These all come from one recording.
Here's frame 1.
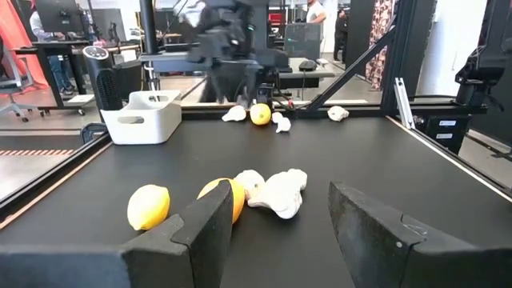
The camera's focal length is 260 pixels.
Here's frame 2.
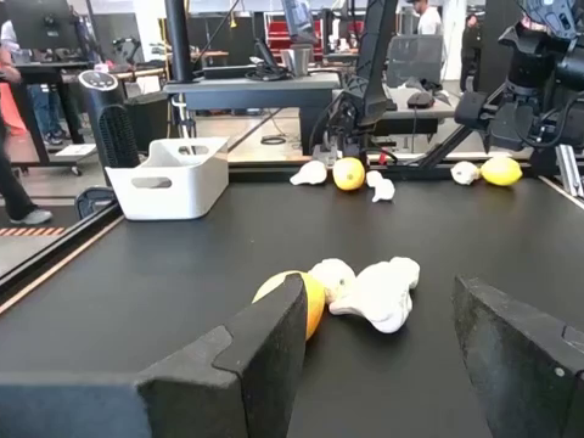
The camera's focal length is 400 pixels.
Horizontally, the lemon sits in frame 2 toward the right.
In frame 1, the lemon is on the left.
